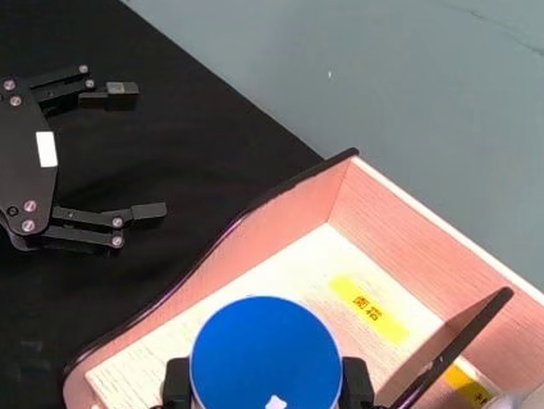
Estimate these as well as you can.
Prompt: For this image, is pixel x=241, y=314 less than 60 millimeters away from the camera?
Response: no

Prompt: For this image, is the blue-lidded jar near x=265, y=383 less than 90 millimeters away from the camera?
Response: no

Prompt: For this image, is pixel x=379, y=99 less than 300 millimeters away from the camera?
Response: no

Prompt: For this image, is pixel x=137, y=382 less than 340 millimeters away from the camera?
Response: yes

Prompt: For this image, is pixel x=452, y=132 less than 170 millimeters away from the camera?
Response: no

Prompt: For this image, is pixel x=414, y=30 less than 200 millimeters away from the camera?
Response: no

